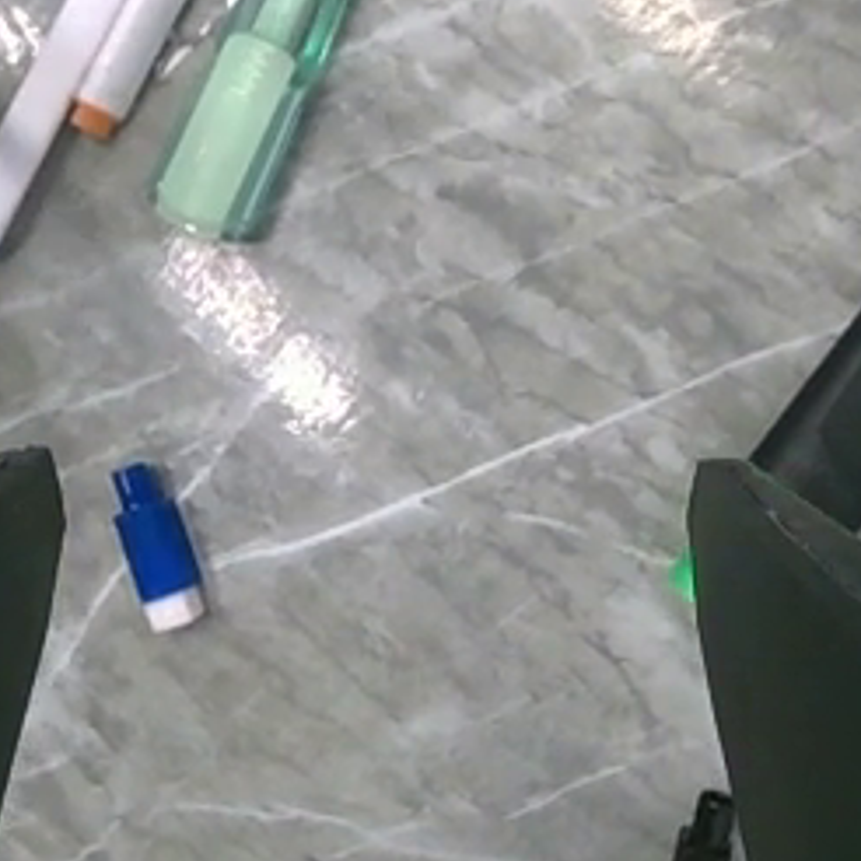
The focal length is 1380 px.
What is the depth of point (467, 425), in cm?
32.6
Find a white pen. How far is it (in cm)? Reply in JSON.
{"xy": [33, 120], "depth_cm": 34.1}
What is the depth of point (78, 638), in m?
0.351
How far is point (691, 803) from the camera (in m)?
0.313
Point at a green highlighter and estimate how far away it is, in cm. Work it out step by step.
Pixel: (215, 183)
Endpoints: (220, 46), (309, 87)
Size in the image = √((309 - 220)² + (87 - 46)²) = 98 px
True size ≈ 2.3 cm
Distance = focal length · true size / size in the image = 1380 · 2.3 / 98 = 32.4 cm
